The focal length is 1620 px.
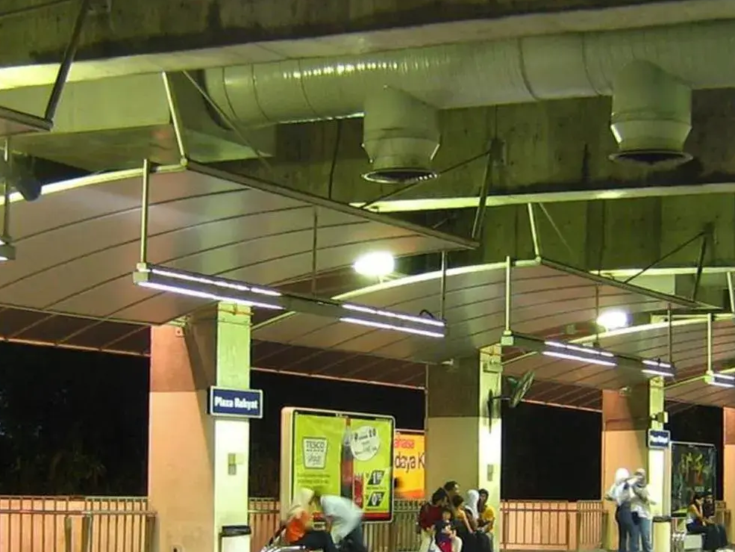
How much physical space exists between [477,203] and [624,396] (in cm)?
1418

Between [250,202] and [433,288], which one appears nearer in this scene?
[250,202]

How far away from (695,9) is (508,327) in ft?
27.1

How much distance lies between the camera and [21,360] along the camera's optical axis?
30249mm

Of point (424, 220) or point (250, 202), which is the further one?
point (424, 220)

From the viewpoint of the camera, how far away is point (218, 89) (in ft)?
43.3

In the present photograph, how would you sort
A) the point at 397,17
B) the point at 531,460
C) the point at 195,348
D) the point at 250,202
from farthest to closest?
the point at 531,460 → the point at 195,348 → the point at 250,202 → the point at 397,17

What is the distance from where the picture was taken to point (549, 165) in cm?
1478

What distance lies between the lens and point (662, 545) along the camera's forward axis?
27.7m

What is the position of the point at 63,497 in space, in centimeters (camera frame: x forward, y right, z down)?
(1991, -374, 272)

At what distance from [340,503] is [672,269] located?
186 inches

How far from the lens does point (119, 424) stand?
104 ft

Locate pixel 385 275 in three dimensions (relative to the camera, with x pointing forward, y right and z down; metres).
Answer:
(19.21, 0.21, -0.01)

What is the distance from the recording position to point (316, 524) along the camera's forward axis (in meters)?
19.5

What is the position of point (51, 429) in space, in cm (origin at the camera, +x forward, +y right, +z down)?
(3054, -595, 288)

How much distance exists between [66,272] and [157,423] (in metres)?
2.90

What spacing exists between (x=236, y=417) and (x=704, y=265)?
18.3 feet

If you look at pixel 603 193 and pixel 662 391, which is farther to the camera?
pixel 662 391

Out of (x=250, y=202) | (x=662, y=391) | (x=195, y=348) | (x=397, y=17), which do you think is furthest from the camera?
(x=662, y=391)

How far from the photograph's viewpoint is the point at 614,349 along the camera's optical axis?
1028 inches

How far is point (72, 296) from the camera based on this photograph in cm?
1710

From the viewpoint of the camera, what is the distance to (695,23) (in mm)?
11349

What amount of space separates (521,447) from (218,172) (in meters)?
28.7
